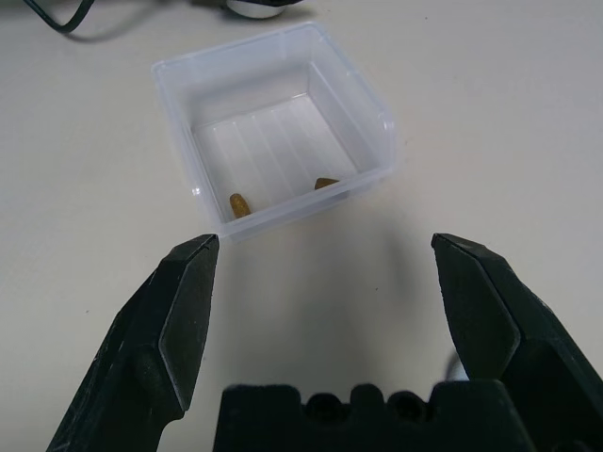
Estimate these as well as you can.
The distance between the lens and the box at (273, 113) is 0.252 metres.
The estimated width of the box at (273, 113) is 0.116 metres.
